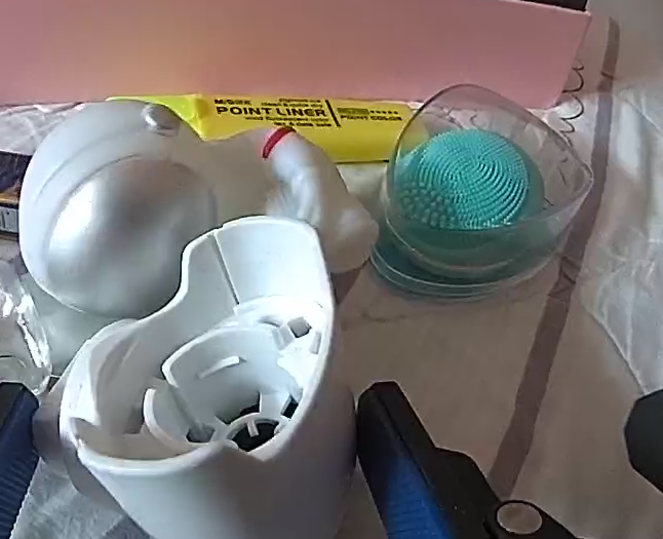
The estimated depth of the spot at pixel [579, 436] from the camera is 0.14 m.
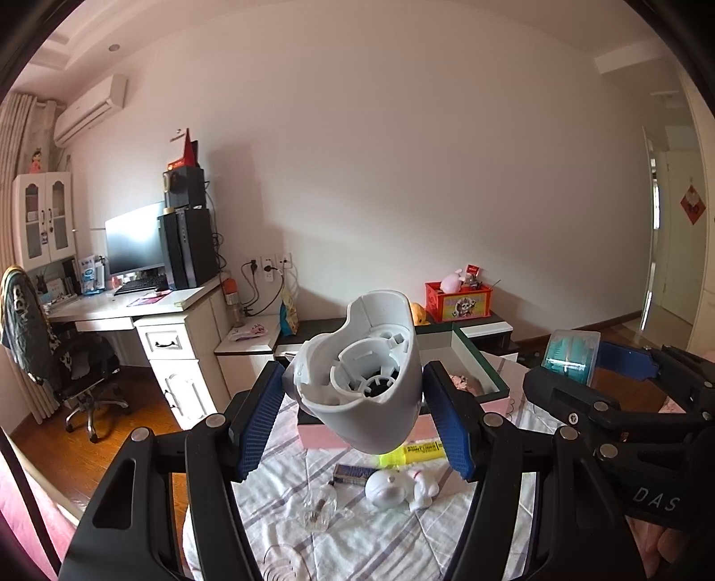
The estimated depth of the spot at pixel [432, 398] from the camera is 0.09 m.
